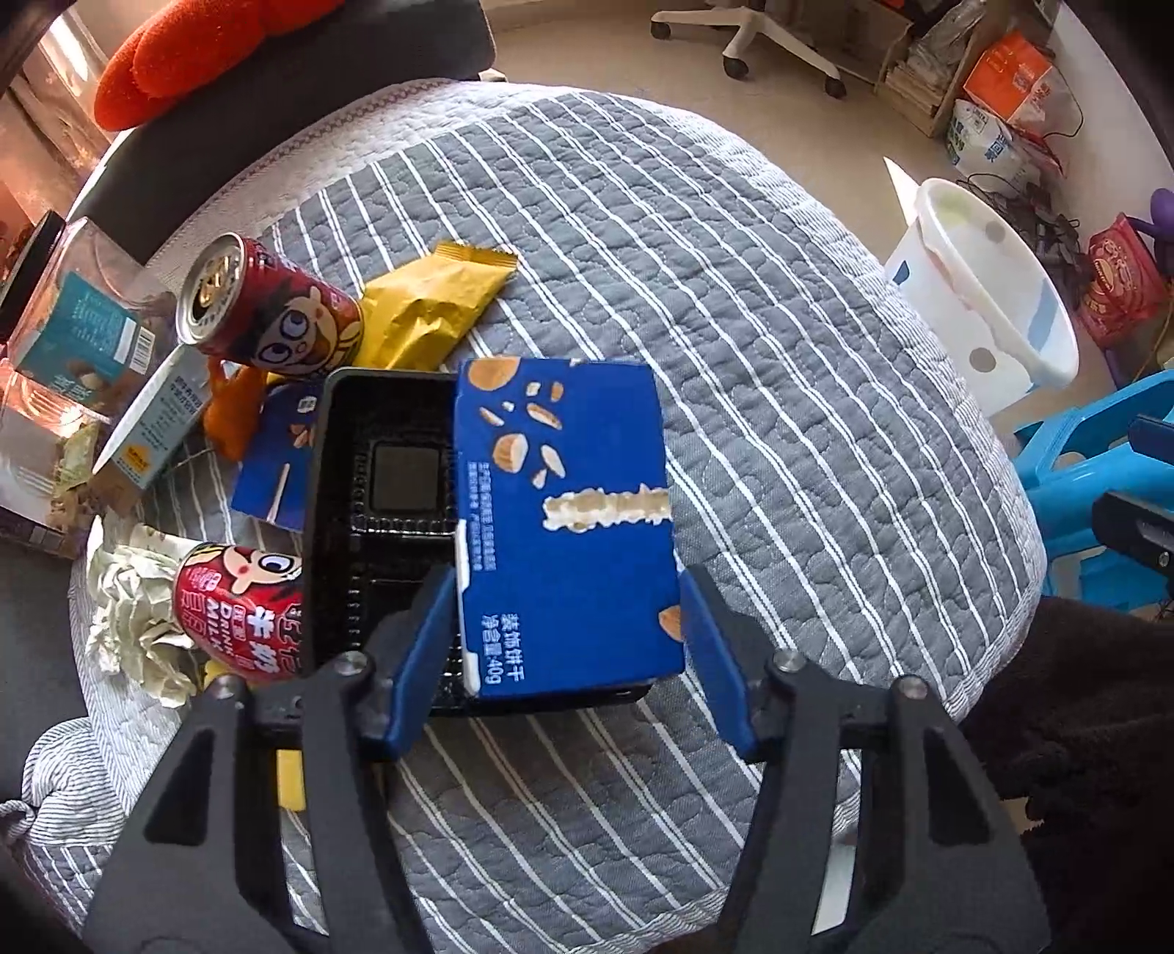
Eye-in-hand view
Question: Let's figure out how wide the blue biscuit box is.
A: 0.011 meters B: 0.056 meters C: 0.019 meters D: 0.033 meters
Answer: B

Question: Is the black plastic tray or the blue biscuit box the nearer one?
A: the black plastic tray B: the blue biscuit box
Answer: B

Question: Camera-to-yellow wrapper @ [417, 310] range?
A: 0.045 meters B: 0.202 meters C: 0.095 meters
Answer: B

